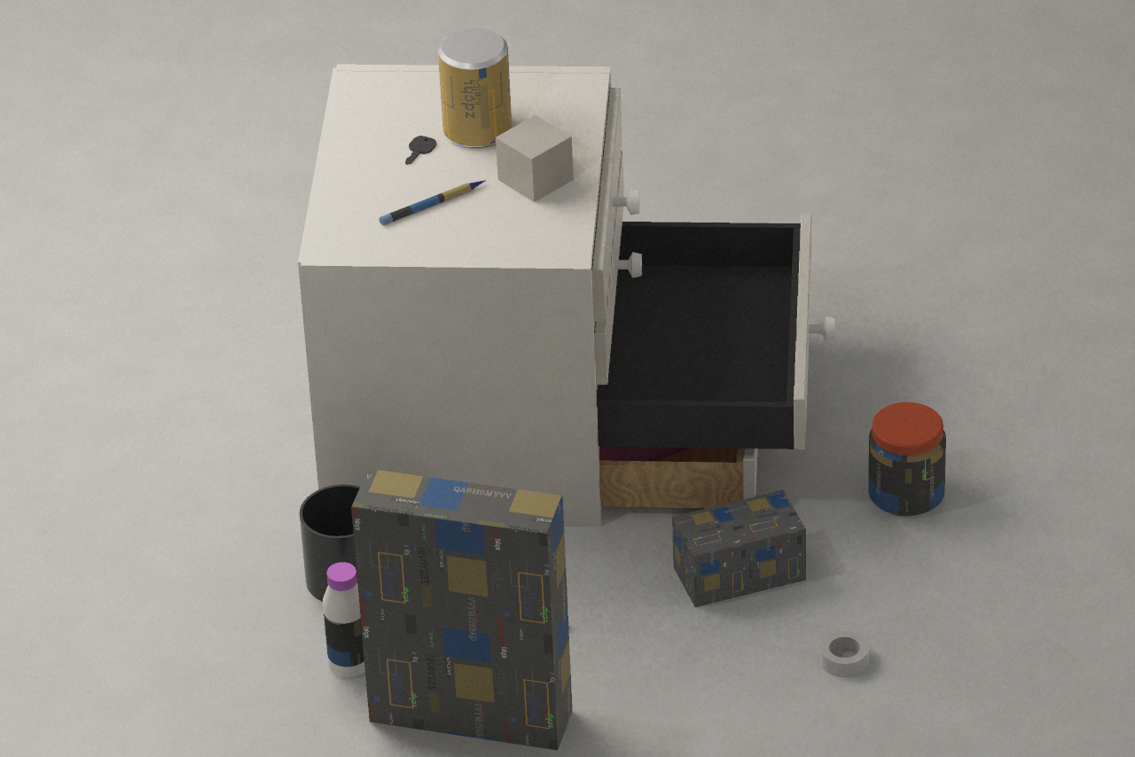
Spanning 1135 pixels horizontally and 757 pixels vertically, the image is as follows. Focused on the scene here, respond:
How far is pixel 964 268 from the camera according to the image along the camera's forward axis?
5.164 m

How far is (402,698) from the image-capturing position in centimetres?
457.1

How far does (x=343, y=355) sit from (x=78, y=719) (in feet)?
1.539

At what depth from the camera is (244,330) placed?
201.56 inches

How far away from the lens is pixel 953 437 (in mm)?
4928

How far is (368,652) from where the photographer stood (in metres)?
4.543

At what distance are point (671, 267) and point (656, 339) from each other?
130 mm

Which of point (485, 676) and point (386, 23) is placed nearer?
point (485, 676)

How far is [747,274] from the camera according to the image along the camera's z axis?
5.006m

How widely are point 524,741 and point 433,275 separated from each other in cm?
48.9

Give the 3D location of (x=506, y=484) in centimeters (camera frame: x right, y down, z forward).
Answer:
(-6.5, 11.3, 480.2)

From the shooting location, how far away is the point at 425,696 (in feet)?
14.966

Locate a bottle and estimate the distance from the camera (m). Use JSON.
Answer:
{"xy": [343, 621], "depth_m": 4.611}

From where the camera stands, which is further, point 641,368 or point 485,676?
point 641,368

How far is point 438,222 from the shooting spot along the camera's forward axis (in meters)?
4.683

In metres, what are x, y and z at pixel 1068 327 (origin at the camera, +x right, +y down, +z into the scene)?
(0.566, -0.058, 5.072)

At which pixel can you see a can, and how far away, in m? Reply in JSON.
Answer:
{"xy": [474, 87], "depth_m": 4.729}

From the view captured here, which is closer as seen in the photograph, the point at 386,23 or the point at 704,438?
the point at 704,438

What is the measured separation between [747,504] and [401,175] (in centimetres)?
50.6
